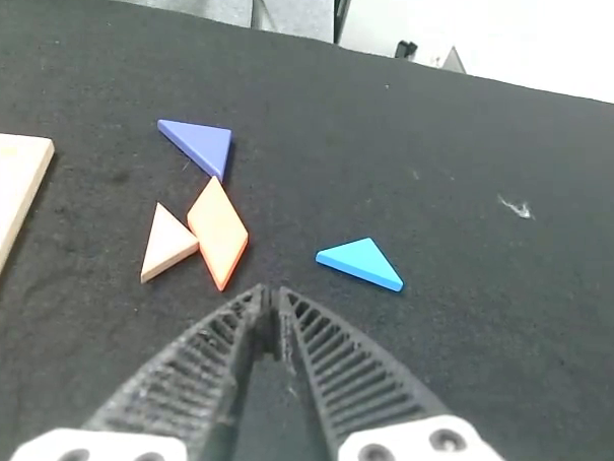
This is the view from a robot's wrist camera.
Along the viewing direction, how far away is point (28,197)?
Answer:
244 millimeters, roughly.
From point (28,197), how far is point (82,415)?
Answer:
124 millimeters or so.
From point (606,150), how far is point (183,63)?
Answer:
~369 millimeters
Ranking point (82,415) and point (417,322) by distance from the camera, which comes out farther?
Answer:
That's point (417,322).
